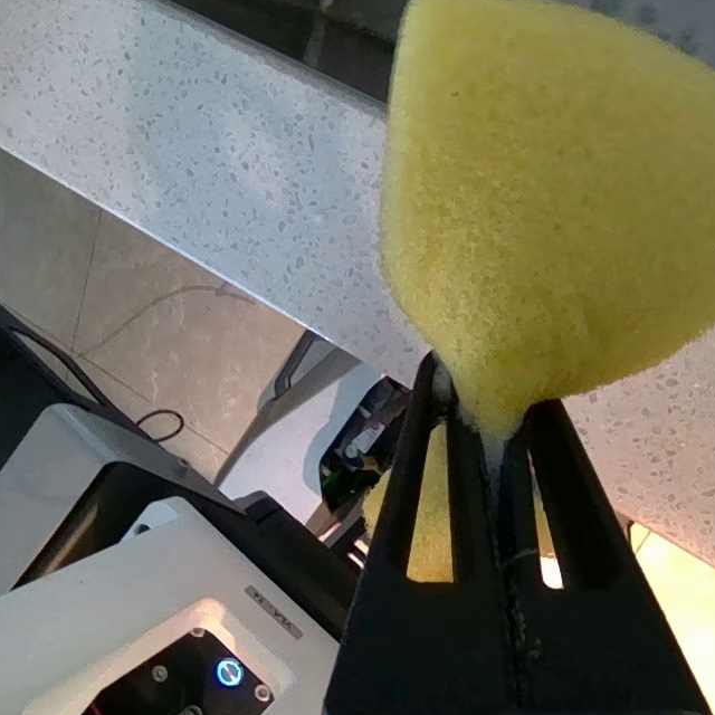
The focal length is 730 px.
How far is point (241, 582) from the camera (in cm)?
40.9
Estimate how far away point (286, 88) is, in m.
0.30
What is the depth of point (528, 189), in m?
0.09
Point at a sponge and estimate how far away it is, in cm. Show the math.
Pixel: (577, 205)
Edges: (385, 272), (713, 70)
Size in pixels = √((713 − 385)² + (272 − 70)²) = 385 px
Real size ≈ 4.9 cm
Distance = focal length × real size / size in pixels = 730 × 4.9 / 385 = 9.3 cm
